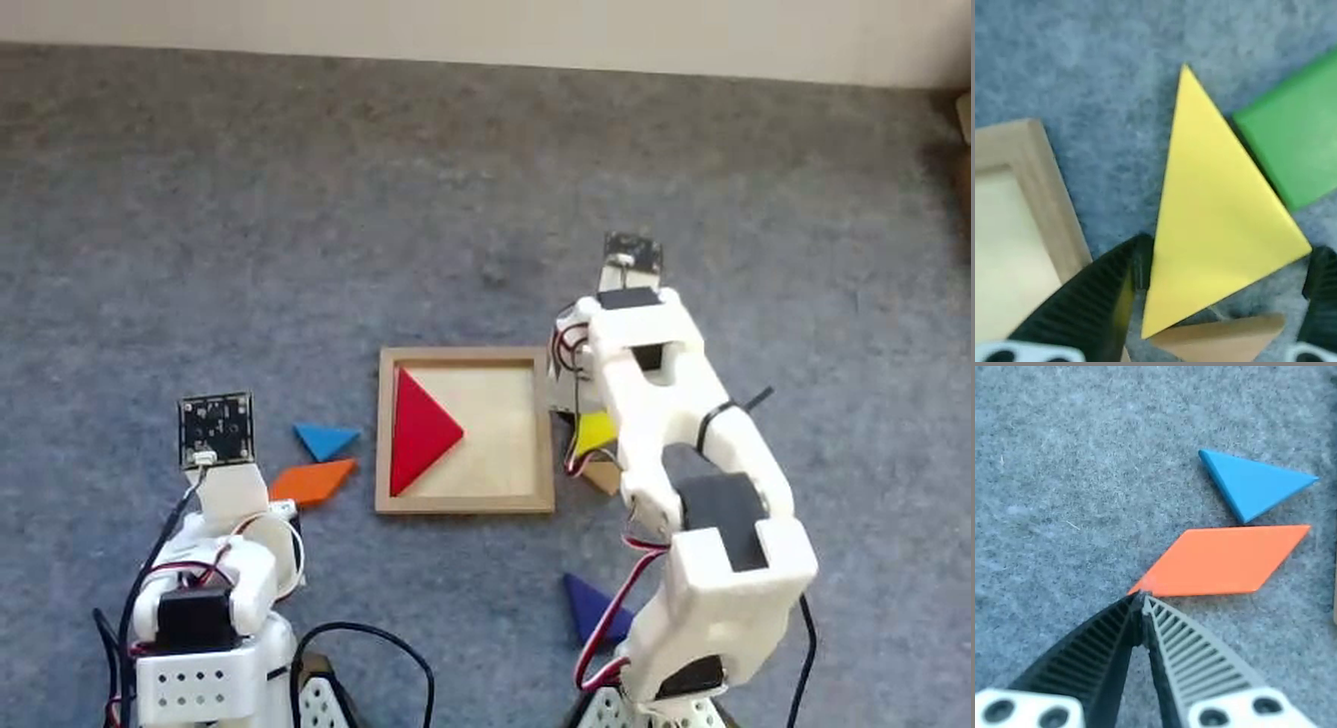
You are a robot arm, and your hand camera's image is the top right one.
**At what distance from the camera does the tan triangle near (1213, 340) appear? Write numbers in words.**
twelve centimetres

**Give me the range from the camera to the green square near (1317, 125). Write numbers in words.**
nine centimetres

**What's the range from the camera to the yellow triangle near (1216, 211)? Write numbers in words.**
ten centimetres

**Guess how far the surface at (1263, 226) is from the lens. Write numbers in words.**
ten centimetres

**What depth would a depth sensor at the camera report for the surface at (1208, 103)? Write numbers in words.**
nine centimetres

**Judging from the image, how far is the green square near (1317, 125) from the surface at (1208, 103)? Write numbers in words.**
three centimetres

**Where along the depth axis is the surface at (992, 23), counting from the camera? Write numbers in words.**
nine centimetres

